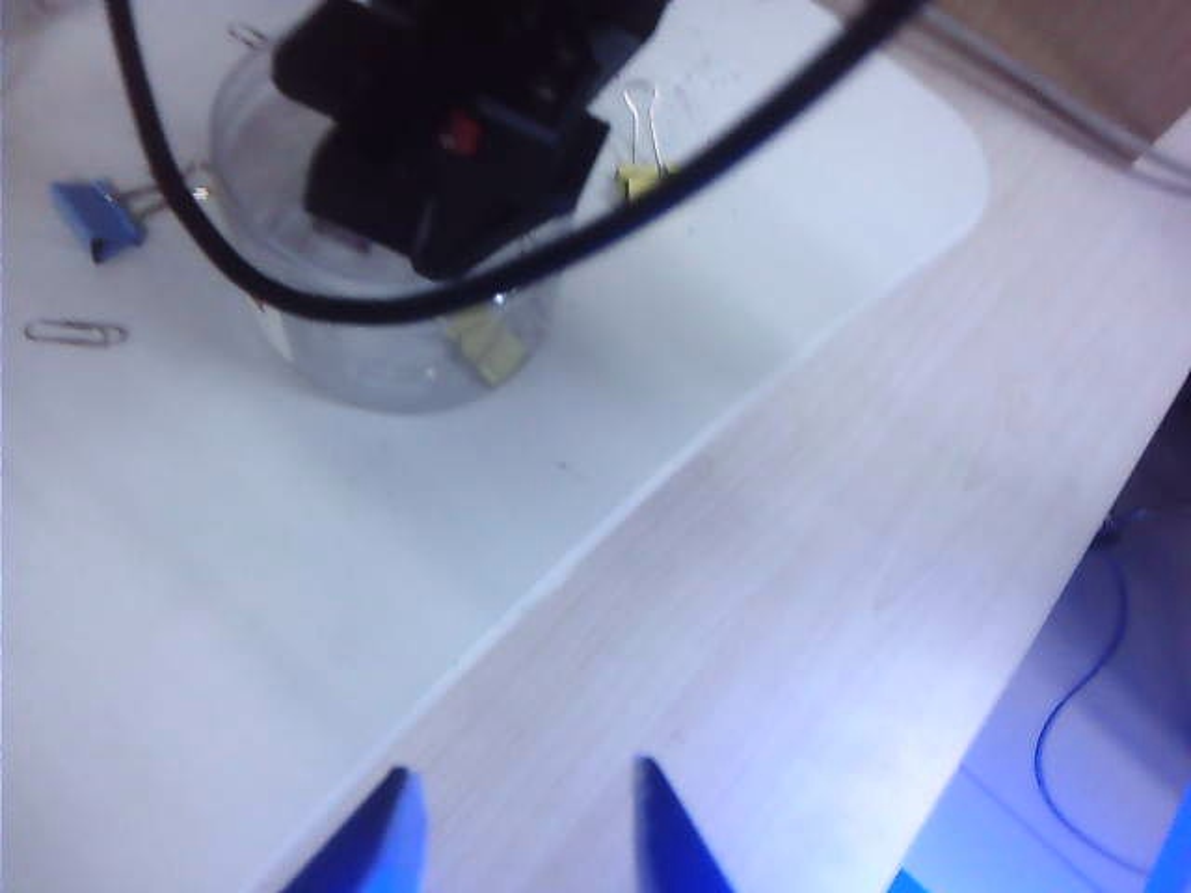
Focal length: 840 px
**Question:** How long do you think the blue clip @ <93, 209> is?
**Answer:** 2.7 centimeters or so.

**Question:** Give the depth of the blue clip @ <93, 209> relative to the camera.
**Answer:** Maybe 26.6 centimeters.

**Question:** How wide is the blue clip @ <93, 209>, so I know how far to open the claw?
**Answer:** Roughly 1.9 centimeters.

